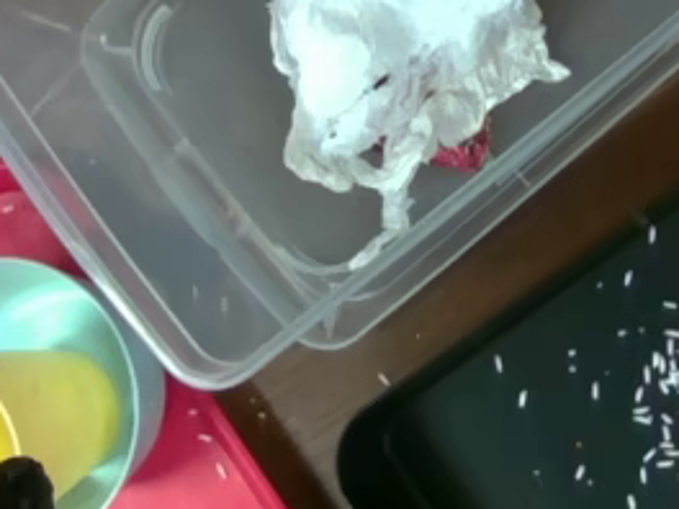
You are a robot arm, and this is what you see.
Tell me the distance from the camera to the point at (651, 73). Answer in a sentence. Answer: From the lens, the point at (651, 73) is about 32.2 centimeters away.
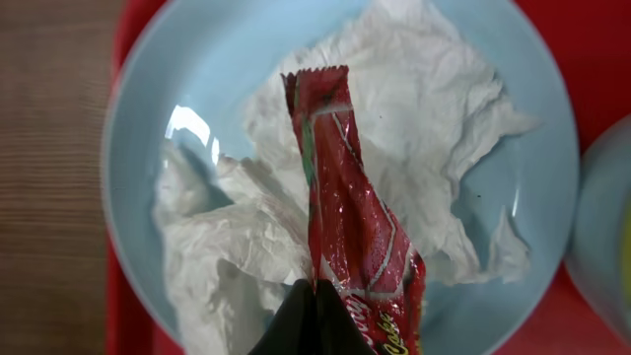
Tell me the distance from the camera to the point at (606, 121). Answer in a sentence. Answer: From the lens, the point at (606, 121) is about 13.0 centimeters away.
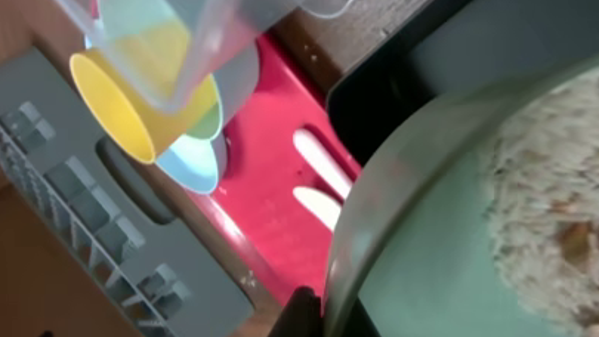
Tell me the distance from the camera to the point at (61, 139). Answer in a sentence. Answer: From the lens, the point at (61, 139) is about 65.3 centimeters away.
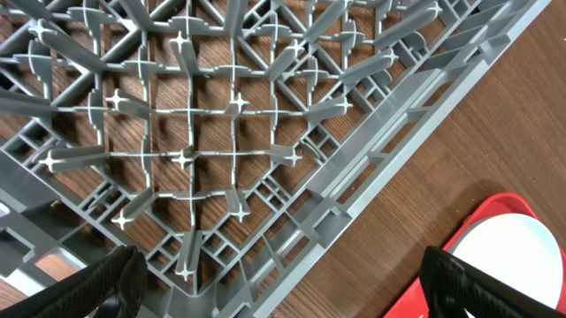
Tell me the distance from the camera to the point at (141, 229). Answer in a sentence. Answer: From the lens, the point at (141, 229) is about 26.2 centimeters away.
